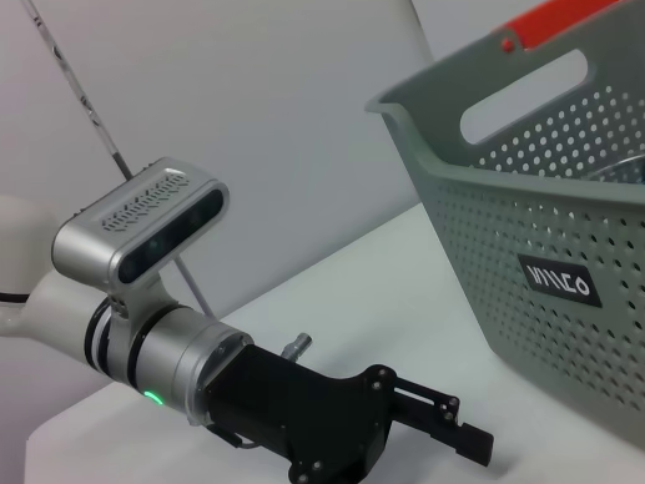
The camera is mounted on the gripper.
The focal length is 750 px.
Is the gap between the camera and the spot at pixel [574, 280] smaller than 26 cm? no
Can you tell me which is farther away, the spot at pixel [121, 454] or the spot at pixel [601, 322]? spot at pixel [121, 454]
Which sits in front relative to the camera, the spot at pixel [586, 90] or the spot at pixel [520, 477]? spot at pixel [520, 477]
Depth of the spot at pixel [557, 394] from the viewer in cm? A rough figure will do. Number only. 43
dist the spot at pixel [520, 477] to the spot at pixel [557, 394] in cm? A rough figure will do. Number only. 6
